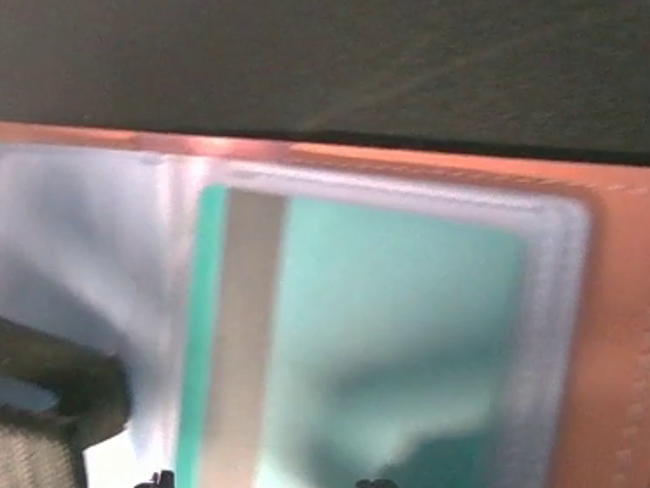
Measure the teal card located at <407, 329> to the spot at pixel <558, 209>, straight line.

2.6 centimetres

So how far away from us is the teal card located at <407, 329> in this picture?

10.0 centimetres

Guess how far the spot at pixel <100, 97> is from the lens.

15.0 centimetres

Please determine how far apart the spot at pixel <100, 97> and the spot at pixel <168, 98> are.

2.3 centimetres

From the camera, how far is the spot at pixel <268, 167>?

11.7 centimetres

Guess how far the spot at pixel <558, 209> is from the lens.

9.1 centimetres

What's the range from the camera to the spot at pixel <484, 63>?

9.9 centimetres

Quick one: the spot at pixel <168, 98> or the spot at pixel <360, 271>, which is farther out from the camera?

the spot at pixel <168, 98>

